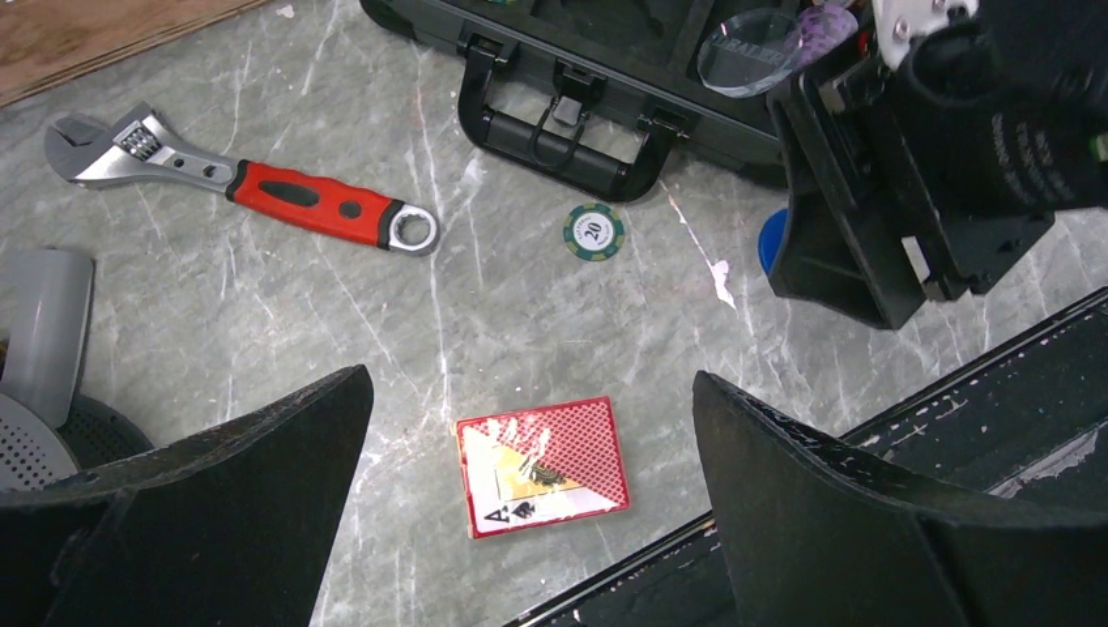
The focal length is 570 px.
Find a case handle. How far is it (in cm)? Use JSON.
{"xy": [609, 179], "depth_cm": 36.2}
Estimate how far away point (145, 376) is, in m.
0.337
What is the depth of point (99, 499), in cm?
6.2
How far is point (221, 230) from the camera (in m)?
0.360
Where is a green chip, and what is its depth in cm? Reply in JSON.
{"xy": [593, 235], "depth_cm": 37.2}
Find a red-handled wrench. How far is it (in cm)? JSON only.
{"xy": [98, 156], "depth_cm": 35.1}
